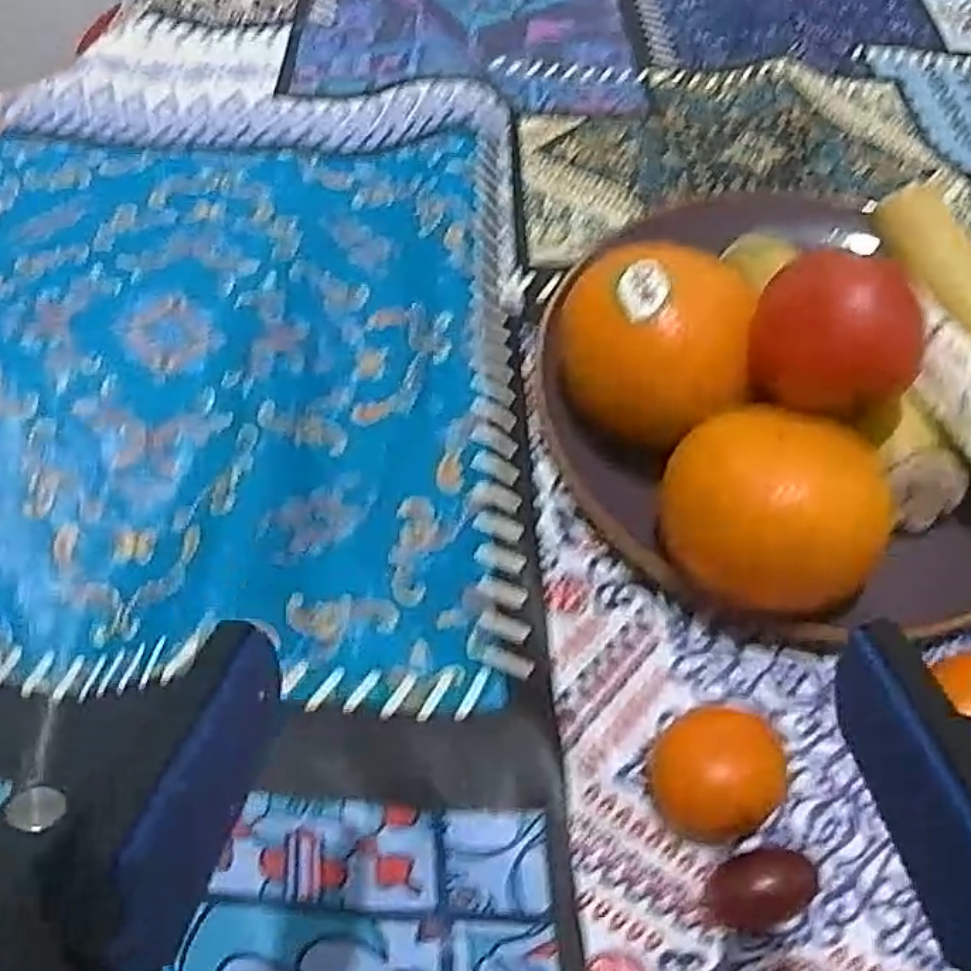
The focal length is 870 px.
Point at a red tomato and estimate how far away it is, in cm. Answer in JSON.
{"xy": [834, 331], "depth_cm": 21.9}
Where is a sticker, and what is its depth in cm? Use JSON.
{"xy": [643, 289], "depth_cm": 24.4}
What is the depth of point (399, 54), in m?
0.41
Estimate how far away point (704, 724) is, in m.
0.19
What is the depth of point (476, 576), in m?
0.24
